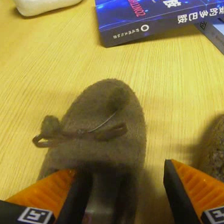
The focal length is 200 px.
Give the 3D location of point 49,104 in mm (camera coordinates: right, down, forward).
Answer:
(-83, -9, 258)

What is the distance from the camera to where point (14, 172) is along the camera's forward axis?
0.669ft

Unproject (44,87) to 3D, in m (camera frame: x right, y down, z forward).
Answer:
(-0.100, -0.039, 0.278)

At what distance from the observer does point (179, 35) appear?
330mm

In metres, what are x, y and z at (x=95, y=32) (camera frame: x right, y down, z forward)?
(-0.034, -0.166, 0.342)

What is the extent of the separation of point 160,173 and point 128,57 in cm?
20.1

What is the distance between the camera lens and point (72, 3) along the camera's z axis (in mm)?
395

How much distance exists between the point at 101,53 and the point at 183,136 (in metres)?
0.195

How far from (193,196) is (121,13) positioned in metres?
0.313

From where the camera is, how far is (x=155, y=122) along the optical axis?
23.3cm

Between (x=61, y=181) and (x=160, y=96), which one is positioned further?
(x=160, y=96)

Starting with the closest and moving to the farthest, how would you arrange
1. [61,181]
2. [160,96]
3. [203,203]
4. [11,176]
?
[203,203] → [61,181] → [11,176] → [160,96]

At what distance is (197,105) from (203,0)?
20.8cm

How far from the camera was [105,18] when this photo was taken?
11.70 inches

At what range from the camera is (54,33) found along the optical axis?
0.353 meters

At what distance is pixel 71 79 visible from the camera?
0.924ft

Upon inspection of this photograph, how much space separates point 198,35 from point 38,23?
1.124ft

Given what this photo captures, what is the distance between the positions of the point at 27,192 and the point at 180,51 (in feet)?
1.019

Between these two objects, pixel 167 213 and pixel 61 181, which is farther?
pixel 167 213

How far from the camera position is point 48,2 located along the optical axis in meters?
0.356

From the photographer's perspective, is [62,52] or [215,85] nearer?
[215,85]

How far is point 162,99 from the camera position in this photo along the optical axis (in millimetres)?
251

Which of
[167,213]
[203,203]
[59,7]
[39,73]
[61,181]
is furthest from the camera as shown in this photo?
[59,7]
